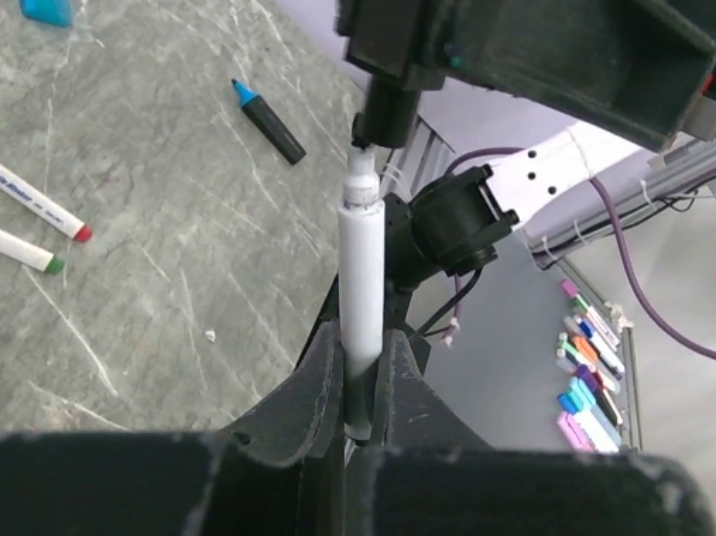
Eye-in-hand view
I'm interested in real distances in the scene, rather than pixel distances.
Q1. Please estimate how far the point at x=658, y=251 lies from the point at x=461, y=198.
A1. 633 mm

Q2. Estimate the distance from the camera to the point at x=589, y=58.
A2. 103 mm

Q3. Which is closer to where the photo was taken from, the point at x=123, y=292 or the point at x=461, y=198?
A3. the point at x=123, y=292

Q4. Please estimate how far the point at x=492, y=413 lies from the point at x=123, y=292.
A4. 397 mm

